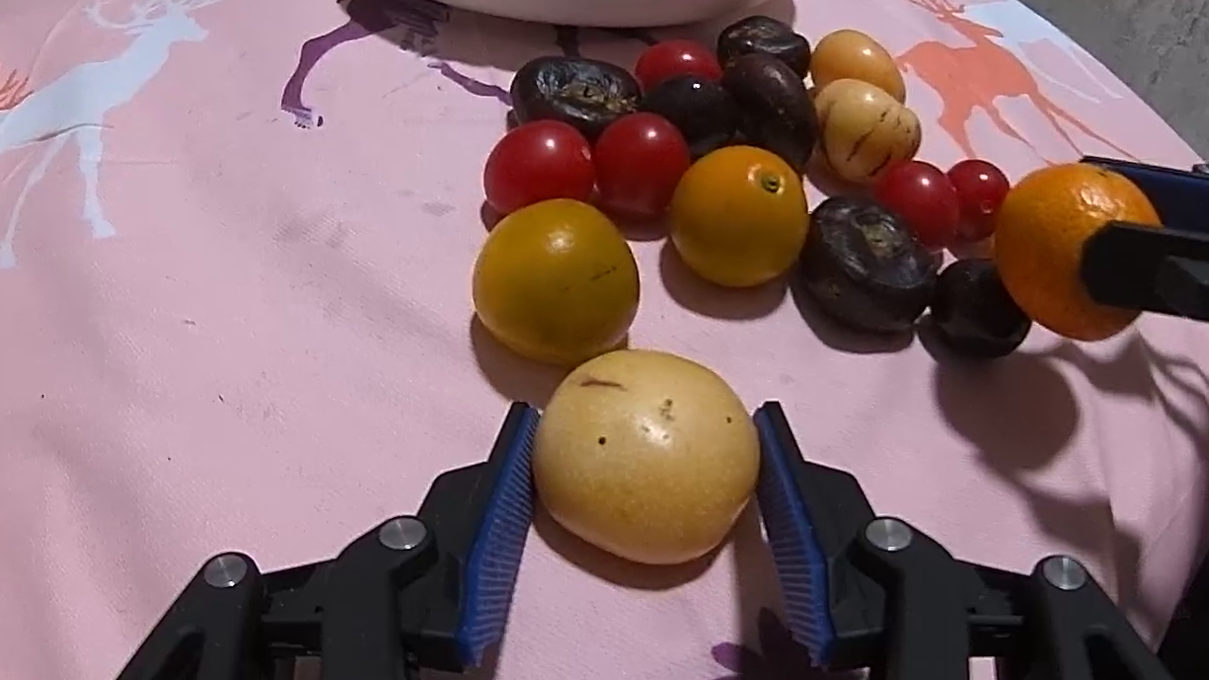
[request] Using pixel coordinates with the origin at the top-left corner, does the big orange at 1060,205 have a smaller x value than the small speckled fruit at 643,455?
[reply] no
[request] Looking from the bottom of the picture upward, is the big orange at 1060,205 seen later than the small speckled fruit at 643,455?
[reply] yes
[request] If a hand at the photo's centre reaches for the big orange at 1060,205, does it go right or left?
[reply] right
